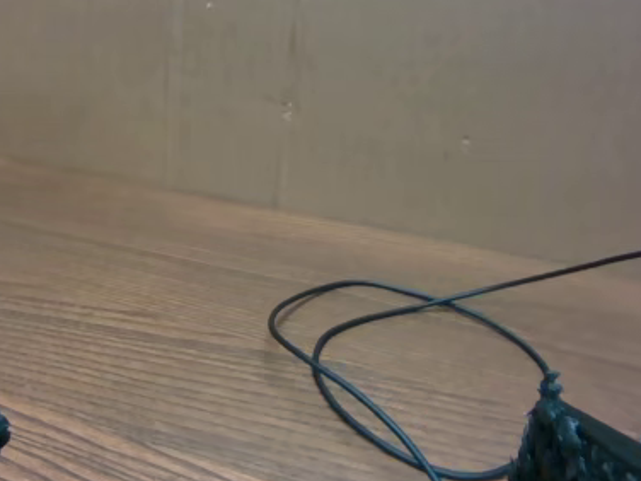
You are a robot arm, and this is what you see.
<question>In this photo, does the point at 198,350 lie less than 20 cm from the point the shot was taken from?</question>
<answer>no</answer>
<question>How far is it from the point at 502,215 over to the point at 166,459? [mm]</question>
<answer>Around 441 mm.</answer>
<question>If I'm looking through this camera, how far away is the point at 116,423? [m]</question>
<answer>It's roughly 0.332 m from the lens.</answer>
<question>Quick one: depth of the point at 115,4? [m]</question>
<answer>Around 0.608 m.</answer>
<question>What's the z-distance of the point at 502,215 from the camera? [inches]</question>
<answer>It's 24.3 in away.</answer>
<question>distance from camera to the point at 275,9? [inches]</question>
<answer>About 22.8 in.</answer>
